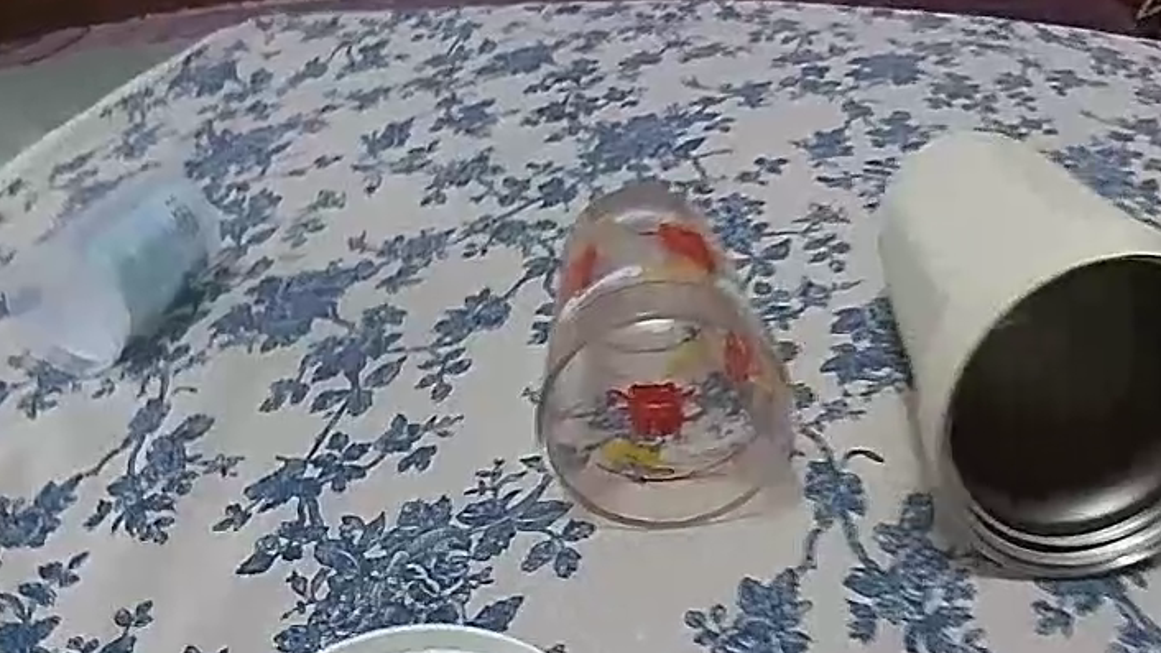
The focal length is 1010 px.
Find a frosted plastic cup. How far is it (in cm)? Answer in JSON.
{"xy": [668, 398], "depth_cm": 28.5}
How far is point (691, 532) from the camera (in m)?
0.270
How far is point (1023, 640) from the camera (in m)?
0.223
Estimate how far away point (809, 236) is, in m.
0.391
